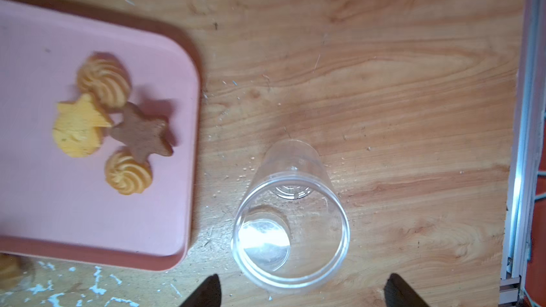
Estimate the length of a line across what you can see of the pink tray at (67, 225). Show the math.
Real size ≈ 22.3 cm
Edges: (82, 261), (102, 21)
Size in pixels = √((102 − 82)² + (261 − 21)²) = 241 px
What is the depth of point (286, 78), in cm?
20.5
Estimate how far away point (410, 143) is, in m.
0.23
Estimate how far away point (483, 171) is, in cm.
23.8
